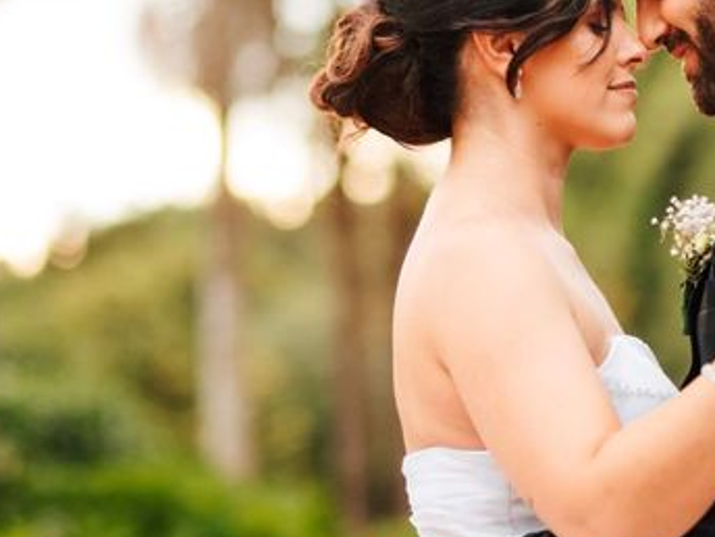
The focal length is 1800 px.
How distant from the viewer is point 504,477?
2.91 metres

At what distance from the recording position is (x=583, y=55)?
9.81 ft

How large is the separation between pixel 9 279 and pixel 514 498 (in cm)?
4839

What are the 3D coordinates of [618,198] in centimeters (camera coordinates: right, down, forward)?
(449, -120, 3098)

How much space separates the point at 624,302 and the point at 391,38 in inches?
1137

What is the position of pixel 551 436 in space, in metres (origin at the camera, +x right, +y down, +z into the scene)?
(0.29, 0.25, 2.66)

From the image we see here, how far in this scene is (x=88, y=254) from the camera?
50.9 metres

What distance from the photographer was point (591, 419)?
2642mm

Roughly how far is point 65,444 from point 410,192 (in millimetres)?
18194

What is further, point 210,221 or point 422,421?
point 210,221

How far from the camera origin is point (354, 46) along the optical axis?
315 centimetres

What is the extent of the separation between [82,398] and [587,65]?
453 inches

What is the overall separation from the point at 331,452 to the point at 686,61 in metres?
37.5

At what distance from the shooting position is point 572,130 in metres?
3.05

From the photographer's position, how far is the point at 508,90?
3.03m

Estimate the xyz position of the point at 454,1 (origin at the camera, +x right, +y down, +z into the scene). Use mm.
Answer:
(162, -447, 3008)

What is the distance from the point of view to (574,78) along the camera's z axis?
300cm

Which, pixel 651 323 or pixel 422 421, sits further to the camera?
pixel 651 323

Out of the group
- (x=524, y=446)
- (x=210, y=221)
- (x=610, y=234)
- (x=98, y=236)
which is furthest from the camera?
(x=98, y=236)

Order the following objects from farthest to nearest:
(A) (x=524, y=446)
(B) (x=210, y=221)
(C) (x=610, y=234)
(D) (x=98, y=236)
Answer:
(D) (x=98, y=236), (C) (x=610, y=234), (B) (x=210, y=221), (A) (x=524, y=446)

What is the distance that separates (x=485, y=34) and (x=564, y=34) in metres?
0.13

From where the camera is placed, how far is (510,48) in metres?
3.01
